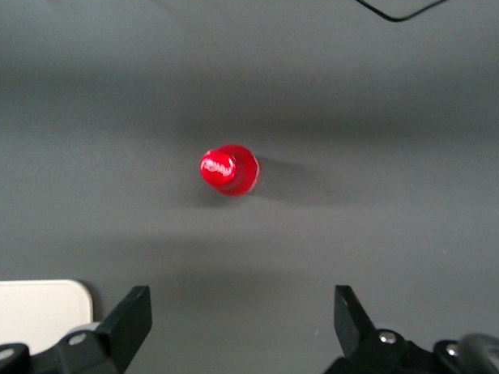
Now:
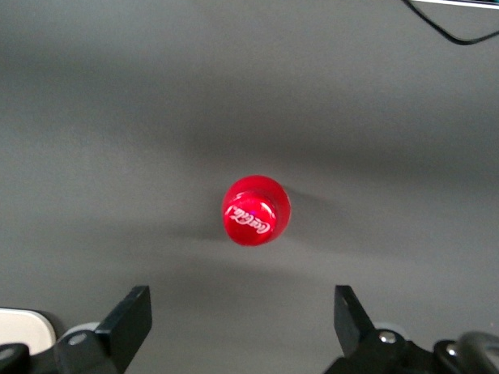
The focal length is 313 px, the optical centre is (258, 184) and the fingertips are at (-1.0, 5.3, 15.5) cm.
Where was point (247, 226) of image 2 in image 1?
[216, 173]
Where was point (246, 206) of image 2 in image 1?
[214, 157]
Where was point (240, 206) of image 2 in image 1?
[210, 158]
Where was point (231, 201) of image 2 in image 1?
[204, 156]
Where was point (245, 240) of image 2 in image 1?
[217, 183]
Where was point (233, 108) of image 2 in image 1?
[213, 97]
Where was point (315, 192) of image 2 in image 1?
[287, 158]
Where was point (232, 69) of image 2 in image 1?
[208, 65]
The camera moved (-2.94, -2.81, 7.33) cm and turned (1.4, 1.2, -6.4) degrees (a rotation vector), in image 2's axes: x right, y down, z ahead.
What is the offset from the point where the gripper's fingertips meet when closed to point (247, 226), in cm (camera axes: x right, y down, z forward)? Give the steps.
Match in image 1: (216, 173)
Lens distortion: small
Without the rotation = (216, 173) rotated by (-1.4, -1.2, 6.4) degrees = (210, 176)
Shift in y = 176 - 226 = -50 px
Pixels from centre = 176 - 184 = -8 px
Depth = (focal length * move down - pixels from centre * move ahead) / shift = (313 * (-2.81) - (-8) * 7.33) / (-50) = (-879.53 - (-58.64)) / (-50) = -820.89 / (-50) = 16.4 cm
Right of the camera = (x - centre x) * depth / focal length = (247 - 258) * 16.4 / 313 = -0.6 cm
Down from the camera = (y - centre y) * depth / focal length = (226 - 184) * 16.4 / 313 = 2.2 cm
From the fingertips = (right, down, depth) - fingertips = (-0.6, 2.2, 16.4) - (-1.0, 5.3, 15.5) = (0.4, -3.1, 0.9) cm
Between the fingers? no
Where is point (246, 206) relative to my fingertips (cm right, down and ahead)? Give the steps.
Match in image 1: (214, 157)
Lens distortion: small
Without the rotation = (214, 157) rotated by (-1.4, -1.2, 6.4) degrees = (210, 160)
Shift in y = 160 - 206 = -46 px
Pixels from centre = 160 - 184 = -24 px
Depth = (focal length * move down - pixels from centre * move ahead) / shift = (313 * (-2.81) - (-24) * 7.33) / (-46) = (-879.53 - (-175.92)) / (-46) = -703.61 / (-46) = 15.3 cm
Right of the camera = (x - centre x) * depth / focal length = (246 - 258) * 15.3 / 313 = -0.6 cm
Down from the camera = (y - centre y) * depth / focal length = (206 - 184) * 15.3 / 313 = 1.1 cm
From the fingertips = (right, down, depth) - fingertips = (-0.6, 1.1, 15.3) - (-1.0, 5.3, 15.5) = (0.4, -4.2, -0.2) cm
Between the fingers? no
